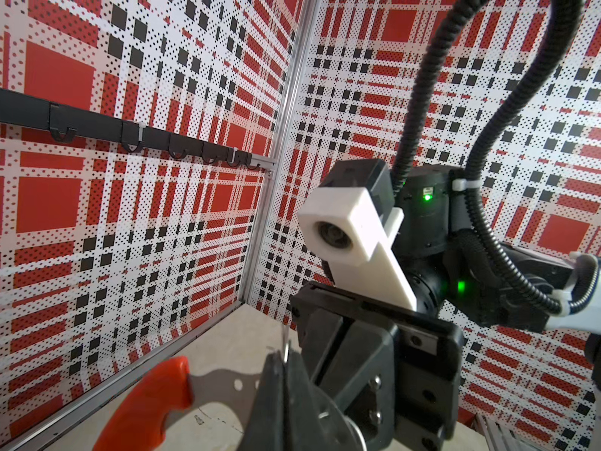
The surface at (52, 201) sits 320 mm from the camera.
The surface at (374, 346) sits 133 mm from the camera.
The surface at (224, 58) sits 506 mm from the camera.
